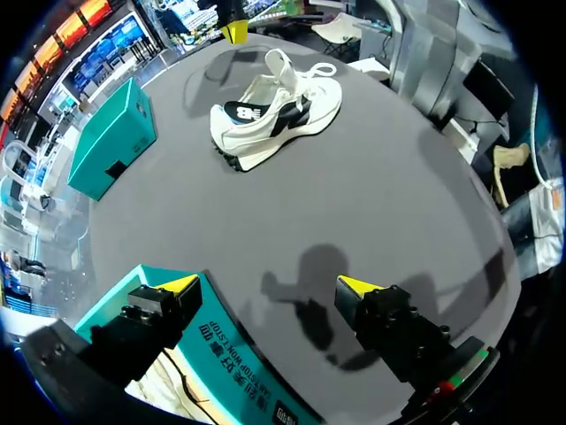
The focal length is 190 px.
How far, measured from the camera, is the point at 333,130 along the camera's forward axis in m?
0.337

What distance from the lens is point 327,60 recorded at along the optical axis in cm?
43.7

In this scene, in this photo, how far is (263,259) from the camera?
277 mm

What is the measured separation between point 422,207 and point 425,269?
110 mm

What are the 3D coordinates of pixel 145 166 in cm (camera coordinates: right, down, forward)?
(-34.4, -11.8, 39.1)

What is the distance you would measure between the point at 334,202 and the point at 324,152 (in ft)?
0.322

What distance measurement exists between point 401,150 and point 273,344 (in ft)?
1.364

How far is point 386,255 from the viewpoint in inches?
9.83

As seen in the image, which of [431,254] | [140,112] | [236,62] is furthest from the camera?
[236,62]

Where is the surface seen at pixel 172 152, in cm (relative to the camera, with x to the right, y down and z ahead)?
(-25.5, -14.4, 38.7)

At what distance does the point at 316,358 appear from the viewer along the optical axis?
8.43 inches

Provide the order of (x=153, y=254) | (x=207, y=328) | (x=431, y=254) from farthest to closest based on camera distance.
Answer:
(x=153, y=254) > (x=431, y=254) > (x=207, y=328)

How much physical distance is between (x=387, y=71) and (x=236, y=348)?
1315 millimetres

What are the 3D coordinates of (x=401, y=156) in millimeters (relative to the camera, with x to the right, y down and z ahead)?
(243, -110, 298)

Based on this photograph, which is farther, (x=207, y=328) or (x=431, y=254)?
(x=431, y=254)

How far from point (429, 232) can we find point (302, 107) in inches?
12.30

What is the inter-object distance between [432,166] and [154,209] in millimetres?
596

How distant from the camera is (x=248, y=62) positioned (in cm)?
48.9

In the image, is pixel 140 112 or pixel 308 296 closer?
pixel 308 296

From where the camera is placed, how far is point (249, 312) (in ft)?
0.827

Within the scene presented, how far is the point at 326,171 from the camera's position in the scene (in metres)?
0.310

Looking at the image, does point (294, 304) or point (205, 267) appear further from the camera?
point (205, 267)

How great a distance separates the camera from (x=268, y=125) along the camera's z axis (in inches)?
10.60
